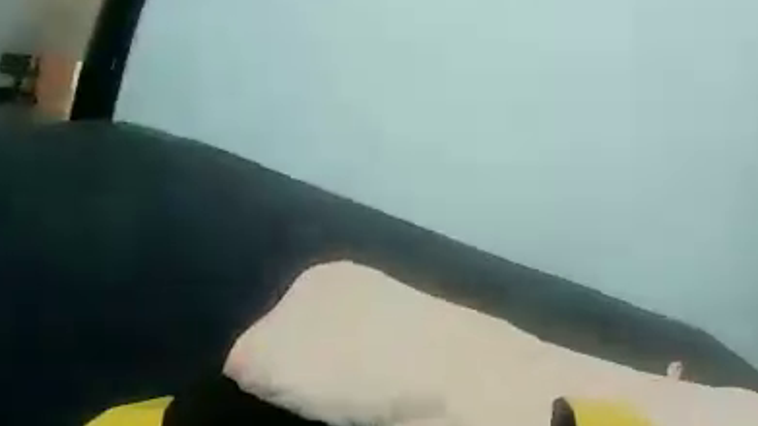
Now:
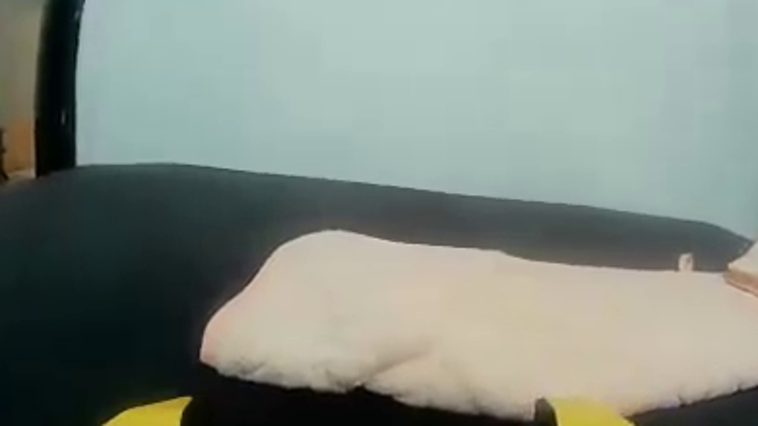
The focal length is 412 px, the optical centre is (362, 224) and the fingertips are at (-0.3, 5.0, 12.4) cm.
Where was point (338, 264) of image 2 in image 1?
[363, 300]
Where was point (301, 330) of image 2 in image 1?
[322, 362]
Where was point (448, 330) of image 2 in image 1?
[461, 393]
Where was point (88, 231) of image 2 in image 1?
[128, 200]
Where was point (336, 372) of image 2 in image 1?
[352, 413]
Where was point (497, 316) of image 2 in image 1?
[507, 389]
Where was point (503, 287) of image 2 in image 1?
[512, 361]
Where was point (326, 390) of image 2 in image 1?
out of view
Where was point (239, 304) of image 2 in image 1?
[269, 318]
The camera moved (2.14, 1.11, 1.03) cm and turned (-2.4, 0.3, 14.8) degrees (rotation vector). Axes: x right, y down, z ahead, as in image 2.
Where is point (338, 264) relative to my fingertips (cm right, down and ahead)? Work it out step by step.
In image 1: (363, 300)
Lens distortion: small
Corrected for the turn = (363, 300) rotated by (2.4, -0.3, -14.8) degrees = (378, 280)
Parallax in x = 378 − 338 = 40 px
Pixels from centre = 378 − 362 = 16 px
Depth = (focal length × move right − pixels from centre × move ahead) / parallax = (412 × 2.14 − 16 × 1.03) / 40 = (881.68 − 16.48) / 40 = 865.2 / 40 = 21.6 cm
Right of the camera = (x − centre x) × depth / focal length = (338 − 362) × 21.6 / 412 = -1.3 cm
Down from the camera = (y − centre y) × depth / focal length = (264 − 224) × 21.6 / 412 = 2.1 cm
From the fingertips = (right, down, depth) − fingertips = (-1.3, 2.1, 21.6) − (-0.3, 5.0, 12.4) = (-1.0, -2.9, 9.2) cm
Is that point where the fingertips would close? no
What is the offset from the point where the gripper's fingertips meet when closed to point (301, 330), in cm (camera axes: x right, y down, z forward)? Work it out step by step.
In image 1: (322, 362)
Lens distortion: small
Corrected for the turn = (322, 362) rotated by (2.4, -0.3, -14.8) degrees = (354, 349)
Parallax in x = 354 − 301 = 53 px
Pixels from centre = 354 − 362 = -8 px
Depth = (focal length × move right − pixels from centre × move ahead) / parallax = (412 × 2.14 − (-8) × 1.03) / 53 = (881.68 − (-8.24)) / 53 = 889.92 / 53 = 16.8 cm
Right of the camera ≈ -2.6 cm
Down from the camera ≈ 4.5 cm
From the fingertips = (right, down, depth) − fingertips = (-2.6, 4.5, 16.8) − (-0.3, 5.0, 12.4) = (-2.3, -0.5, 4.4) cm
Is that point where the fingertips would close? no
